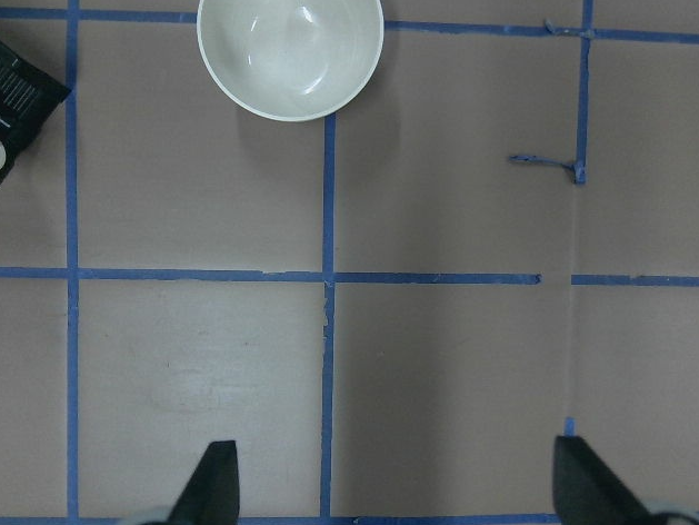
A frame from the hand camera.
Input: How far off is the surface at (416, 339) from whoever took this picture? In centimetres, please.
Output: 50.1 centimeters
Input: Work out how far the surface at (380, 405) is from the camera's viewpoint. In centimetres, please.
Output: 50.1 centimeters
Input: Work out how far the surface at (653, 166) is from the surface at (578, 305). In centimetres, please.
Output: 15.6 centimeters
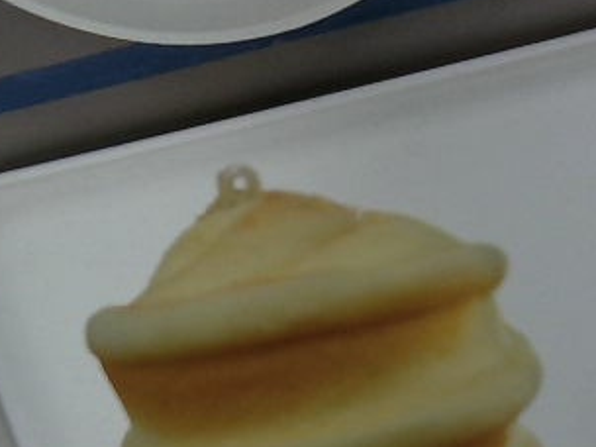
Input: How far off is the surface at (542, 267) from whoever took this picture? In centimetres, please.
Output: 29.6 centimeters
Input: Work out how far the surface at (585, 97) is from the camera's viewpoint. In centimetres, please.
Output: 28.2 centimeters
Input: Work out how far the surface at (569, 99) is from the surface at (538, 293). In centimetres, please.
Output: 6.3 centimeters
